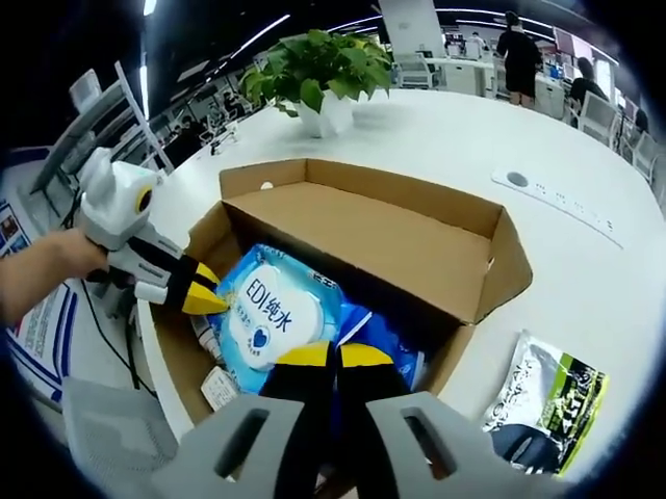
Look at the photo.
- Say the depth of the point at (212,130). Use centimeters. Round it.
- 426 cm or so.
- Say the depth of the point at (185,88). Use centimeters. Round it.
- 384 cm or so.
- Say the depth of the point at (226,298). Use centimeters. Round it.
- 20 cm or so.
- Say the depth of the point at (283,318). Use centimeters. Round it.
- 14 cm or so.
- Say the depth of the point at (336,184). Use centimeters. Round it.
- 32 cm or so.
